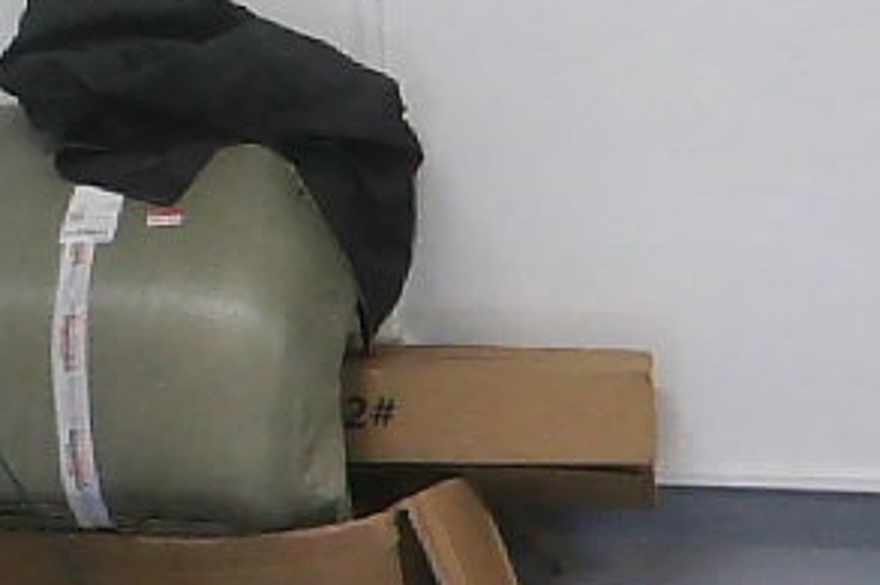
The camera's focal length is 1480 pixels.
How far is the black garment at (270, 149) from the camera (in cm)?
203.0
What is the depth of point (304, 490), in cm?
194.1
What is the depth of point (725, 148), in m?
2.30
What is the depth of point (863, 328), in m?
2.38
